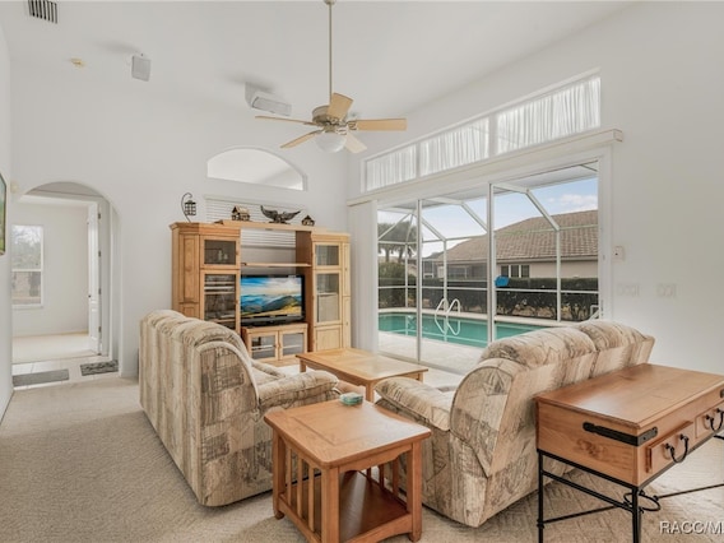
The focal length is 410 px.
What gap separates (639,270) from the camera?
3424 millimetres

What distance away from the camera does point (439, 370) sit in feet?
16.8

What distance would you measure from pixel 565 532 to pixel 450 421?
765mm

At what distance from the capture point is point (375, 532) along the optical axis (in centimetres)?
171

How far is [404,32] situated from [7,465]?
4.42 metres

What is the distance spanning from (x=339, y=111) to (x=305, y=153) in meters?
3.24

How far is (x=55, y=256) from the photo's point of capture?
775 centimetres

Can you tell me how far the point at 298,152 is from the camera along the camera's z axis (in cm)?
599

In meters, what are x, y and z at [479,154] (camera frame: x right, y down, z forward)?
(1.34, -1.33, 4.70)

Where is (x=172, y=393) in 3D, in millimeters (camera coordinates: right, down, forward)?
(-1154, 741, 2430)

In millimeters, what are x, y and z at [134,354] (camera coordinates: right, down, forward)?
(-2668, 977, 4658)

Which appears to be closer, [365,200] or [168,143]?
[168,143]

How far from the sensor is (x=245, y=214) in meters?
5.12

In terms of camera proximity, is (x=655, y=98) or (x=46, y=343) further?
(x=46, y=343)

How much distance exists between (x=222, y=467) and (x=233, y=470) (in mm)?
73

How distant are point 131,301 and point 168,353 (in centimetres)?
261

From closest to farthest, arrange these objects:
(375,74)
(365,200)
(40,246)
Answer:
(375,74), (365,200), (40,246)

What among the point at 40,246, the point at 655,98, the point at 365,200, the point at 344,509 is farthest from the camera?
the point at 40,246

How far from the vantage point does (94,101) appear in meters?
4.43

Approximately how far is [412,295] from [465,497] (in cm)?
426

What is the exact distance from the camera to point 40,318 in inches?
297

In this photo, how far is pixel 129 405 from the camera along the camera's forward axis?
3660 millimetres

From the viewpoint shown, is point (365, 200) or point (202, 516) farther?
point (365, 200)
